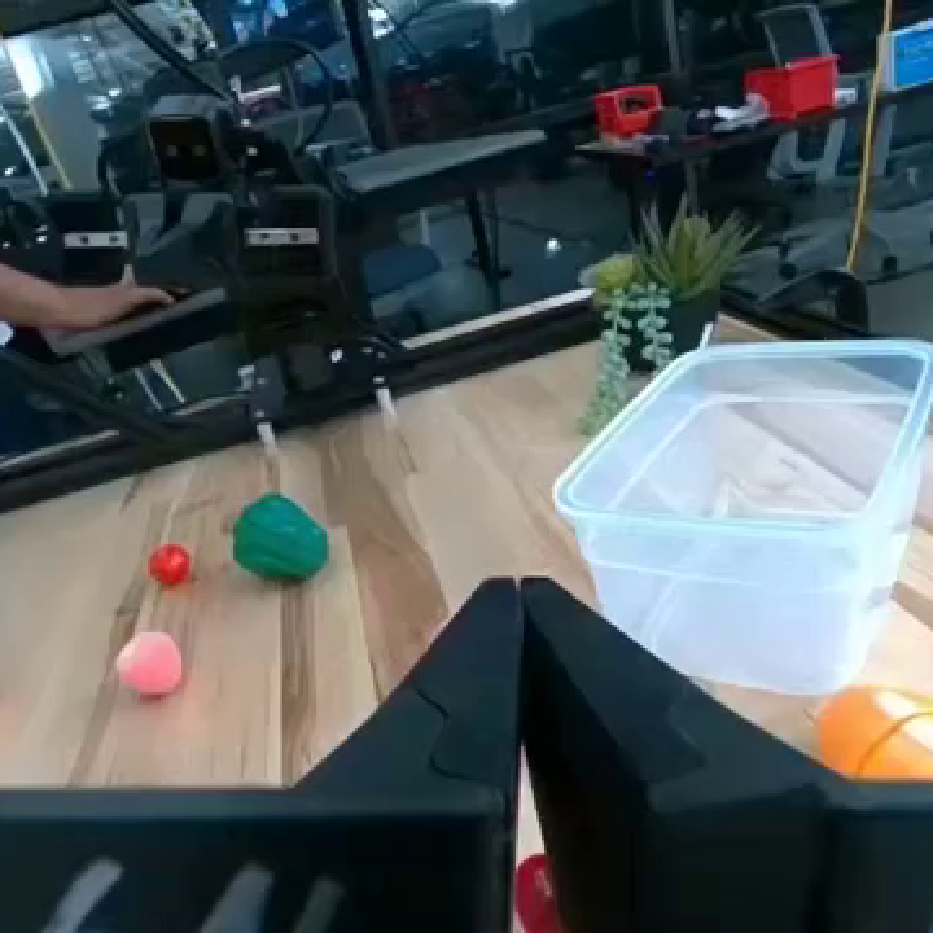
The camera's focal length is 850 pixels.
(1) Would pushing the red cherry located at (167, 566) toward the gripper mean moving it rightward in the camera's view?
Solution: yes
(2) Treating the picture as a map oriented with south at the top, which is further south: the orange toy fruit located at (892, 737) or the red cherry located at (167, 566)?
Solution: the red cherry
(3) A horizontal line sweeps up the photo from the bottom edge. Which of the orange toy fruit located at (892, 737) or the red cherry located at (167, 566) does it touch first?
Solution: the orange toy fruit
(4) Cropping away the half of the image with the green toy pepper located at (278, 532), which half would be kept, right or left?
Solution: right
(5) In which direction, rightward or leftward from the camera, would a sideways sweep of the green toy pepper located at (278, 532) bring it into contact with the orange toy fruit located at (892, 737)?
Solution: rightward
(6) If both were identical tools, which would look larger to this wrist camera, the red cherry located at (167, 566) or the orange toy fruit located at (892, 737)?
Solution: the orange toy fruit
